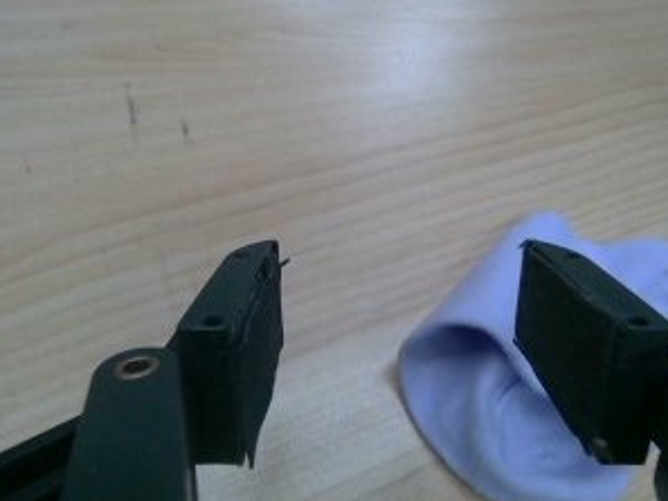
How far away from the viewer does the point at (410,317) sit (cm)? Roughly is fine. 18 centimeters
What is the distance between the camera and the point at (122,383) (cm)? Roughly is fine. 7 centimeters
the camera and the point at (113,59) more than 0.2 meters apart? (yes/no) yes
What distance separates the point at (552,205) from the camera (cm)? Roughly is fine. 21 centimeters
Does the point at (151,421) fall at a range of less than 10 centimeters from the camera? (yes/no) yes
